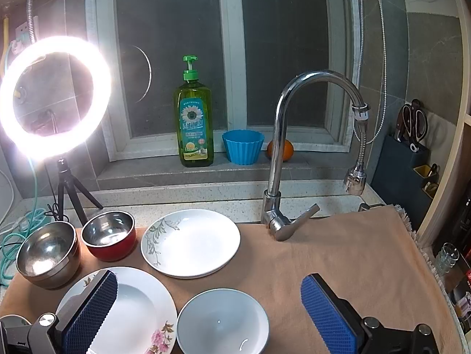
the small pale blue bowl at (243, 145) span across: 9 cm
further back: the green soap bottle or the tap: the green soap bottle
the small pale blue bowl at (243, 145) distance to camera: 53 cm
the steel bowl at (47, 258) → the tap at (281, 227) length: 47 cm
